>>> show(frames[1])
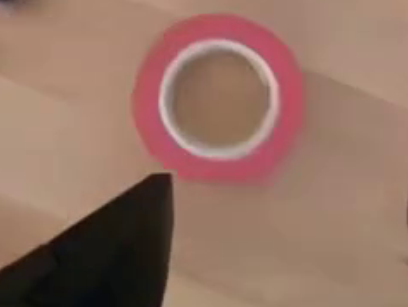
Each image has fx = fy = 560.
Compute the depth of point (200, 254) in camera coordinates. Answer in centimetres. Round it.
23 cm.
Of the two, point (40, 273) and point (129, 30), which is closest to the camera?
Point (40, 273).
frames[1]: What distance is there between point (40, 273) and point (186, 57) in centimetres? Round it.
16 cm.
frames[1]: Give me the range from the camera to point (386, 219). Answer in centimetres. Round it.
22 cm.
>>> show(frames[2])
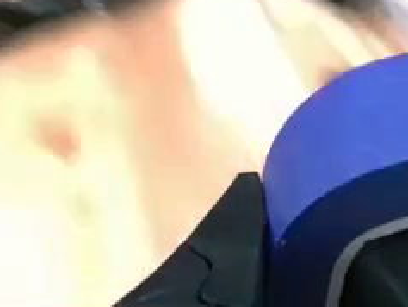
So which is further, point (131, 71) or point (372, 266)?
Point (131, 71).
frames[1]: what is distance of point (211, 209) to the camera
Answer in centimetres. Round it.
23 cm.
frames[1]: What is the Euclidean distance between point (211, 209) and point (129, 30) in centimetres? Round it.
8 cm.
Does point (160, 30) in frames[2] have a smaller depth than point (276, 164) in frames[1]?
No.
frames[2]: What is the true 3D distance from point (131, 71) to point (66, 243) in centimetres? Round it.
21 cm.
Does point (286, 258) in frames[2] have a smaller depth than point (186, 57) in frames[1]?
Yes.
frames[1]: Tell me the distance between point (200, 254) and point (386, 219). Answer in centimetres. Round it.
8 cm.
